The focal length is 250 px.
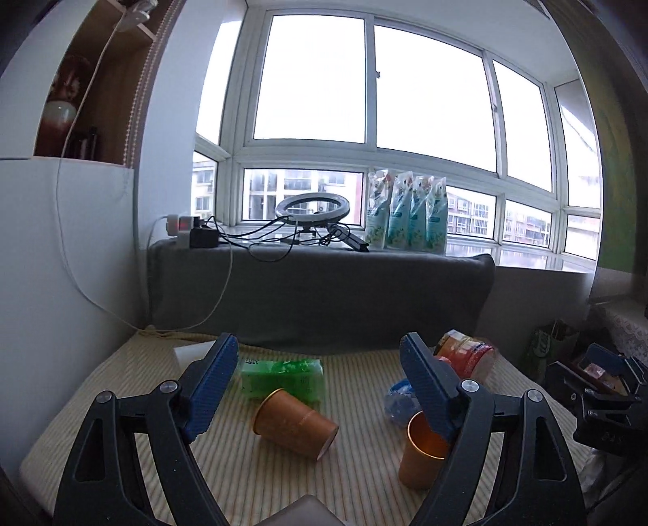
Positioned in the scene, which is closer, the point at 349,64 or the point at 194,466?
the point at 194,466

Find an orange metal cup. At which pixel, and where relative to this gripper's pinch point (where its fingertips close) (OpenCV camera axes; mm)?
(419,457), offset (92, 138, 35)

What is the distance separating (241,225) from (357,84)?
1010mm

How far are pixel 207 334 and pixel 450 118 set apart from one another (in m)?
1.623

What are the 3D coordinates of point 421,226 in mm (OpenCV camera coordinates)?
(298, -124, 678)

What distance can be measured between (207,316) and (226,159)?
0.926m

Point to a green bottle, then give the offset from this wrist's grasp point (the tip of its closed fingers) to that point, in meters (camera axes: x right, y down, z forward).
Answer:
(284, 378), offset (-0.048, 0.117, 0.188)

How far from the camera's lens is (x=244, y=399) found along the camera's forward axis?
32.9 centimetres

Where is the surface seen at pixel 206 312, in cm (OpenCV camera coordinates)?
(-24.7, 9.6, 50.0)

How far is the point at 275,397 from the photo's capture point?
259 mm

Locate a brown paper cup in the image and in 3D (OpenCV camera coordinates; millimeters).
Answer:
(294, 423), at (-27, 168, 233)

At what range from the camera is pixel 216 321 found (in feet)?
1.648

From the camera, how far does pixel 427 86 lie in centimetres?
110.0

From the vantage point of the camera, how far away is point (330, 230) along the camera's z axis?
0.619m

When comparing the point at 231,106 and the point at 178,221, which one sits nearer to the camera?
the point at 178,221

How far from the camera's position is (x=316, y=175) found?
123.4 centimetres

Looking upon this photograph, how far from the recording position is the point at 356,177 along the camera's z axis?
123.9 cm

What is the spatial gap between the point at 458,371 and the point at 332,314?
10.86 inches

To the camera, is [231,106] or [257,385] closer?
[257,385]

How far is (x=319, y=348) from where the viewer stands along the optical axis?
1.695 ft

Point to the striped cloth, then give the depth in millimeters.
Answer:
(251, 478), 193 millimeters
